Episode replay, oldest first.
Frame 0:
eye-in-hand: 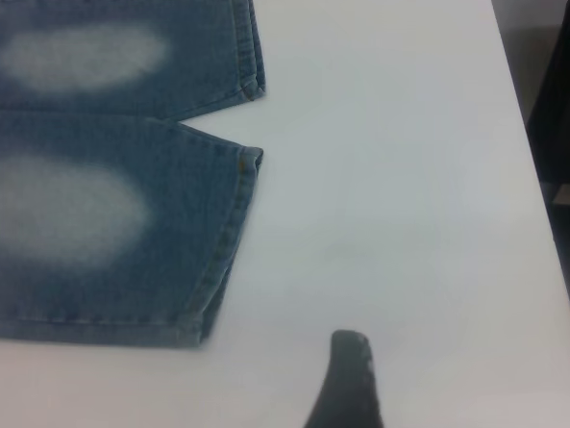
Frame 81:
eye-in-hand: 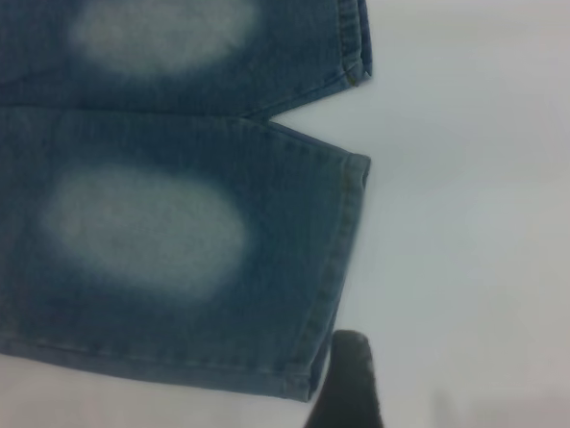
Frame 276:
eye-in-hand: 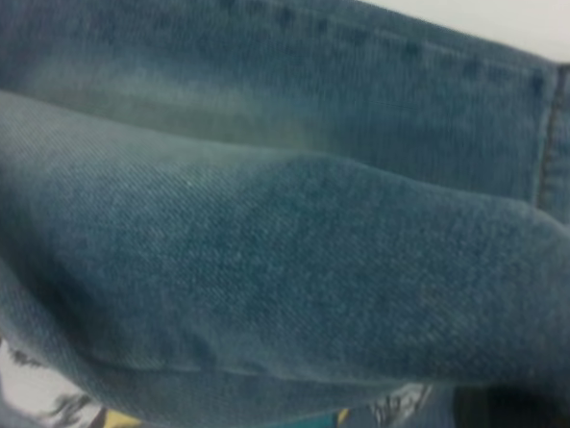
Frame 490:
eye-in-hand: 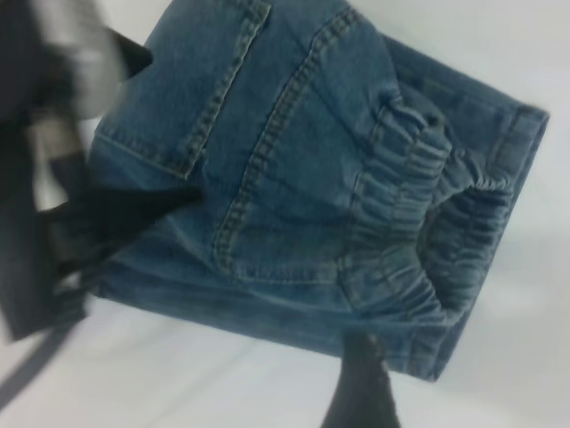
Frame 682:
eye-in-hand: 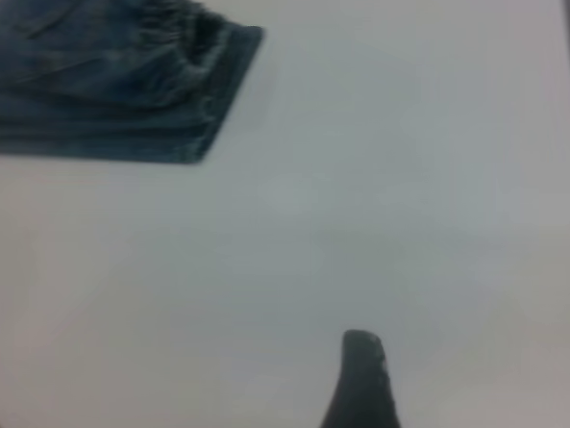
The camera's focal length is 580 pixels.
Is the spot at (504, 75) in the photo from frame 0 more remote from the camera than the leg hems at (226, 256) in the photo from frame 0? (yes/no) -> Yes
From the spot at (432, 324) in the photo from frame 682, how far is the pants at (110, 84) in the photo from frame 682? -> Approx. 0.321 m
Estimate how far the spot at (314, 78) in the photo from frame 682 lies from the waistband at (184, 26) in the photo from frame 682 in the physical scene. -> Approx. 0.131 m
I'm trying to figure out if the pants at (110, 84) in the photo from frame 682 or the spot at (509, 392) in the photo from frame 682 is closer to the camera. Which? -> The spot at (509, 392) in the photo from frame 682
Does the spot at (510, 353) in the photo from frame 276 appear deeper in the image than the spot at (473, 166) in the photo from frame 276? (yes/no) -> No
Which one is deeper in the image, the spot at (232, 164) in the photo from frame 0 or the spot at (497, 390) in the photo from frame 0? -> The spot at (232, 164) in the photo from frame 0
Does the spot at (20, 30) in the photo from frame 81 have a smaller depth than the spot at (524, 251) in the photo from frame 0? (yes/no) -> No
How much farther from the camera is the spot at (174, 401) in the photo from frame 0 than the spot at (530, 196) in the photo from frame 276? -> 0.136 m
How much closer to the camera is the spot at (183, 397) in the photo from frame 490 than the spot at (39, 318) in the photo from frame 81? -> 0.069 m
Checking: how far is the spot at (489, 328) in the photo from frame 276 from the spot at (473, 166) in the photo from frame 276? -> Approx. 0.171 m
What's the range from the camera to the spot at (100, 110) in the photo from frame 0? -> Approx. 0.556 m
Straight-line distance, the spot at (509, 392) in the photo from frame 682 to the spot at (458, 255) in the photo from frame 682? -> Approx. 0.106 m
